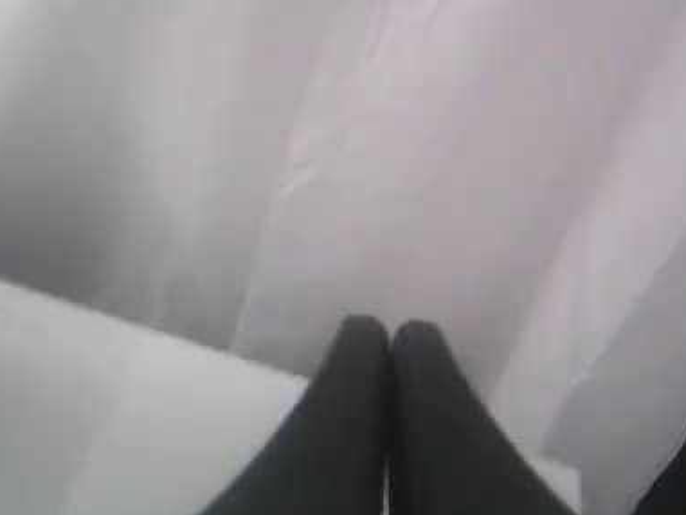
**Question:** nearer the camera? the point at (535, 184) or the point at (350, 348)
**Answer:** The point at (350, 348), by the look of it.

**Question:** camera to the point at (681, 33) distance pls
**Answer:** Close to 0.593 metres.

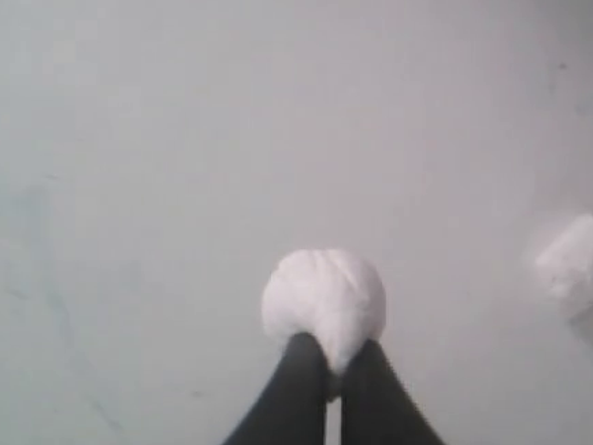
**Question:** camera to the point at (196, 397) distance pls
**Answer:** Close to 0.234 metres.

